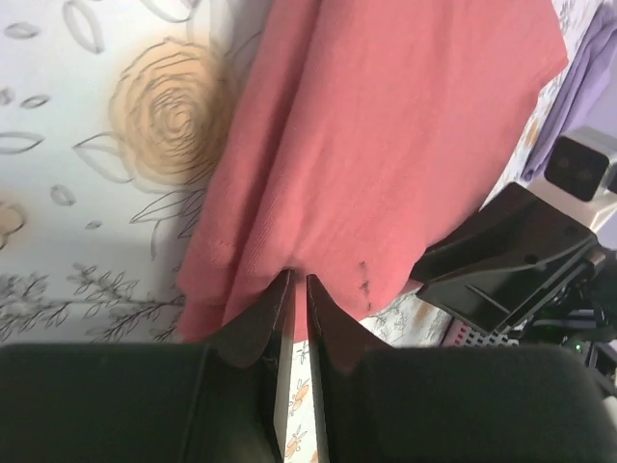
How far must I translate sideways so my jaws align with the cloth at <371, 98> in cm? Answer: 2.8 to the right
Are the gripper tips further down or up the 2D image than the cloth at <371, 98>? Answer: down
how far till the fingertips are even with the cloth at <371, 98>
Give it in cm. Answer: 5.2
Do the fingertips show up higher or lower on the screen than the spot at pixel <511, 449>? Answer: higher
